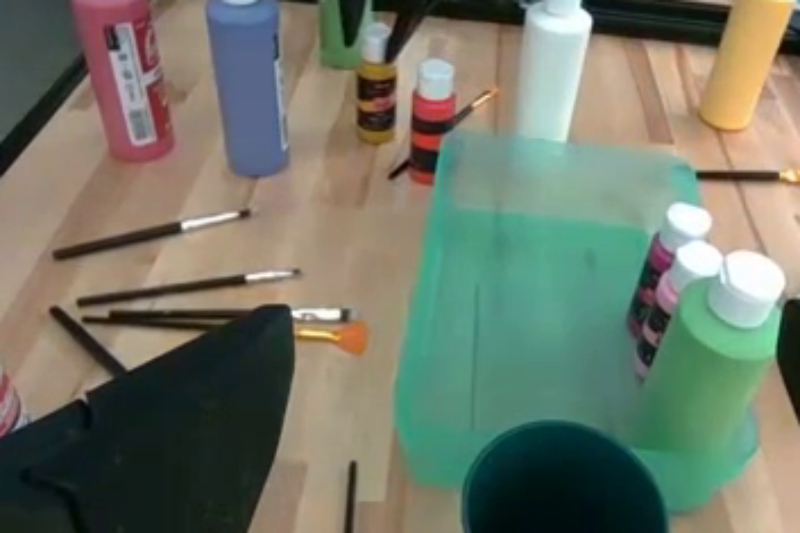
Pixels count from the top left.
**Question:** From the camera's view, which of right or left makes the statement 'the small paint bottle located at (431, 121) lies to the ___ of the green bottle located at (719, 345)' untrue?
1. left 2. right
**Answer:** 2.

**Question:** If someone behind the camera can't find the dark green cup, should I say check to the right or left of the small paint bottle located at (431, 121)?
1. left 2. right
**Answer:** 2.

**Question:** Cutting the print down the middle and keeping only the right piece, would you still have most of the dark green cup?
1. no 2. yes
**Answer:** 2.

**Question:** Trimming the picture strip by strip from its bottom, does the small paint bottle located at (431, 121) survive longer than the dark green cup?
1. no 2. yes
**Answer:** 2.

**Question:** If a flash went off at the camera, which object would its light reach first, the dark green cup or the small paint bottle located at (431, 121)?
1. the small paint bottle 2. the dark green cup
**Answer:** 2.

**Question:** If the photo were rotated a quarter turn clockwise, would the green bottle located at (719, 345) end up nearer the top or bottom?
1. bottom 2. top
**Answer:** 1.

